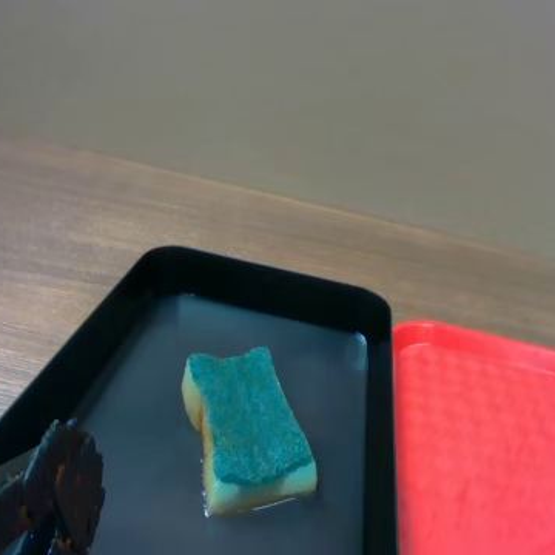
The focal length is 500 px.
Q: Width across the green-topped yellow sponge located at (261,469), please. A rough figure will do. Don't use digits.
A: forty-eight millimetres
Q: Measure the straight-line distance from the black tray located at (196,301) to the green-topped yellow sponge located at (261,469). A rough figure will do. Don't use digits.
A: one hundred seventy-eight millimetres
